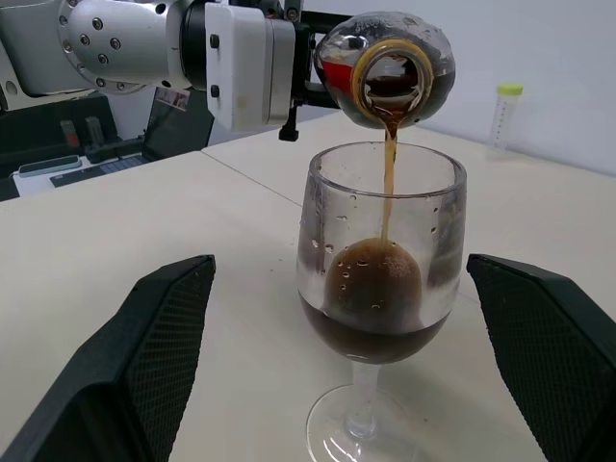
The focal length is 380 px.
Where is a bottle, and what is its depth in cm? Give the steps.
Position in the image: (381, 57)
Edge pixels: (332, 96), (445, 39)
Size in the image = sqrt((445 - 332)^2 + (96 - 39)^2) = 127 px
True size: about 4.9 cm
Distance from the camera = focal length * true size / size in the image = 380 * 4.9 / 127 = 14.7 cm
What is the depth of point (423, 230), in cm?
13.0
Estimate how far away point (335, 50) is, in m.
0.15
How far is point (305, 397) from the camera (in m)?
0.25
